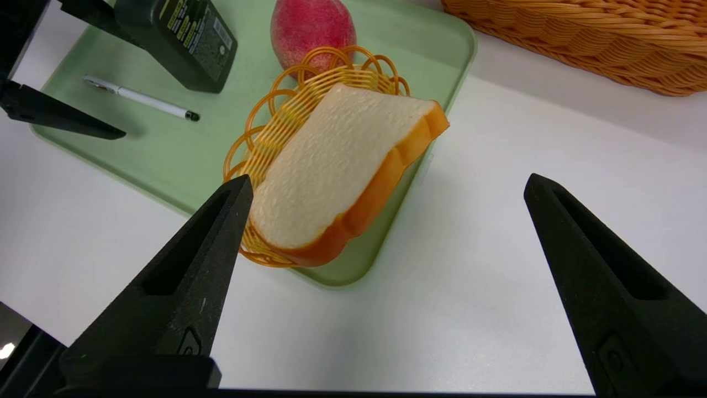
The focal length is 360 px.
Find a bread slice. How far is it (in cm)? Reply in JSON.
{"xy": [369, 130], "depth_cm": 23.5}
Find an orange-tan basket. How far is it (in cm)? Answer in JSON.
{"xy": [634, 40], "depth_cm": 24.0}
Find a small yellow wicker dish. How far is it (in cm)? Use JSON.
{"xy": [263, 139], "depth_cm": 28.0}
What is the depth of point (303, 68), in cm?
28.2
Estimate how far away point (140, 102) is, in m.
0.35
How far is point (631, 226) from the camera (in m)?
0.27
